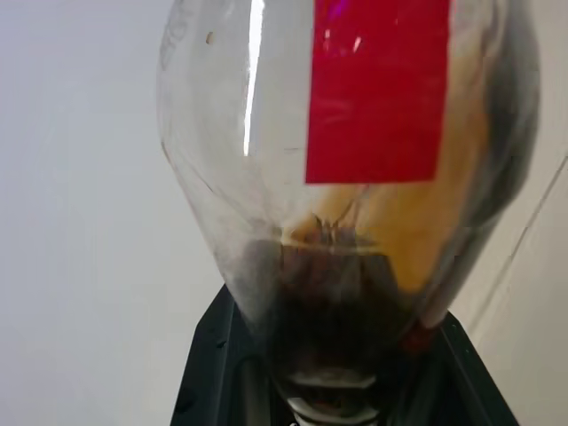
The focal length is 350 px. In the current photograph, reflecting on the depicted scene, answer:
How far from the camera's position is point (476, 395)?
0.203 ft

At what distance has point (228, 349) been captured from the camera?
64 millimetres

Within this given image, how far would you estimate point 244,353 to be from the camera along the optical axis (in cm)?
6.4

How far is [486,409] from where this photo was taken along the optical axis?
61mm

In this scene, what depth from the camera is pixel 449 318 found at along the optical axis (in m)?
0.078

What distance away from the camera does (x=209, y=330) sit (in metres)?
0.068

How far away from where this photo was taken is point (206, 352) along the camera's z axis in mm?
64
